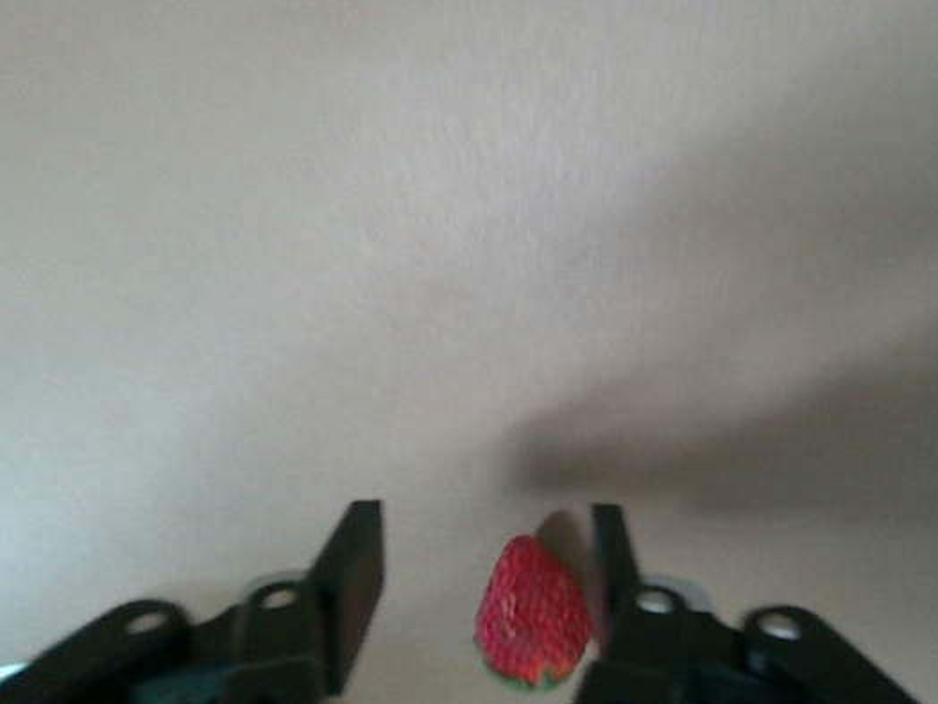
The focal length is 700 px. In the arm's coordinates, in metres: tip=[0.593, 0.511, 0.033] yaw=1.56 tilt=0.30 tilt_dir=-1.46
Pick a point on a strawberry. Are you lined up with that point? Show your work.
Strawberry: pixel (532, 624)
Going straight down, the gripper lands at: (534, 476)
Error right in the picture: about 0.008 m
Error up in the picture: about -0.026 m
Picture right, in the arm's axes = (cos(yaw), sin(yaw)) = (cos(1.56), sin(1.56)) = (0.011, 1.000)
Picture up, in the arm's axes = (-sin(yaw), cos(yaw)) = (-1.000, 0.011)
Move = error right * picture right + error up * picture up = 0.008 * (0.011, 1.000) + (-0.026) * (-1.000, 0.011) = (0.026, 0.008) m
New position = tip + move = (0.593, 0.511) + (0.026, 0.008) = (0.619, 0.519) m
Distance to move = sqrt(0.026^2 + 0.008^2) = 0.027 m
Lined up (within 0.02 m)? 0.027 >= 0.02, so no
